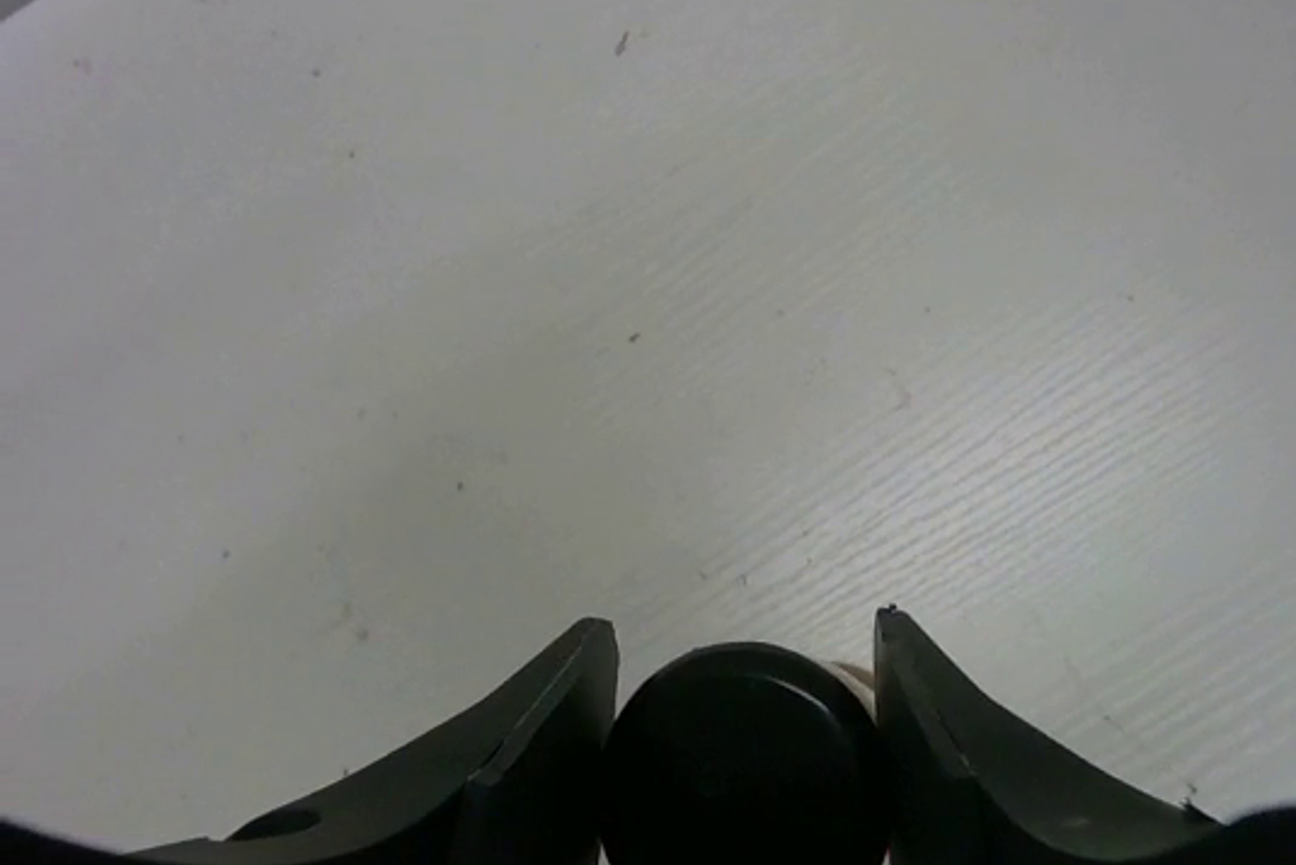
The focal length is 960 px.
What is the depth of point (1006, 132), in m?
0.253
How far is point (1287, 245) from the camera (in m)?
0.237
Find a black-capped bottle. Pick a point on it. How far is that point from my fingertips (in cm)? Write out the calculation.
Where the fingertips would meet: pixel (747, 638), depth ≈ 14.9 cm
Black-capped bottle: pixel (742, 798), depth ≈ 11.5 cm
Forward = object depth − fingertip depth = 11.5 − 14.9 = -3.4 cm
Right of the fingertips ≈ 0.1 cm
Down from the fingertips ≈ 1.5 cm
Distance = √(forward² + right² + down²) = √((-3.4)² + 0.1² + 1.5²) = 3.7 cm
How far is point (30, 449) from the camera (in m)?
0.276
